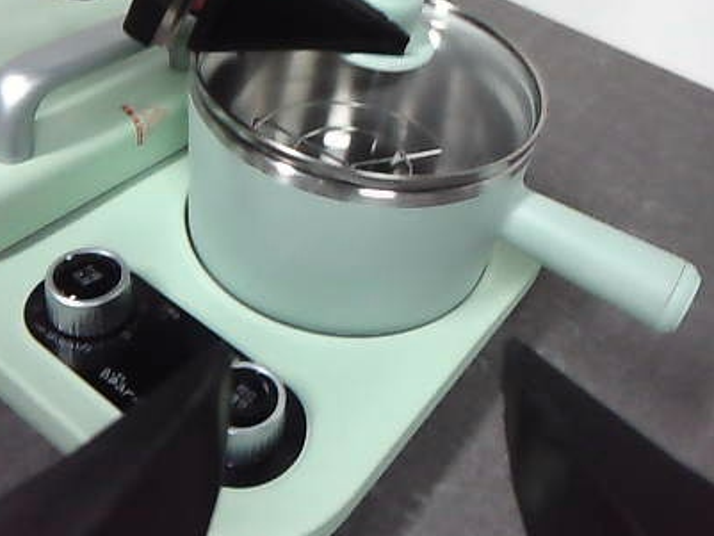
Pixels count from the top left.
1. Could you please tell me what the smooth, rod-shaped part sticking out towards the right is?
A pot handle
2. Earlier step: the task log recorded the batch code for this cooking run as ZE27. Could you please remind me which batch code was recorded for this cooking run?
The recorded batch code was ZE27.
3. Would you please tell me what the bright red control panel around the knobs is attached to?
The panel around the knobs is actually black, and it is set into the pale green cooking appliance.
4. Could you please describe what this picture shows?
A pale green pot with a metal interior sits on a matching countertop cooking appliance with control knobs, on a dark grey surface, with dark gripper parts visible at the edges.
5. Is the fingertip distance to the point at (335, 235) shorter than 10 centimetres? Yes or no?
no
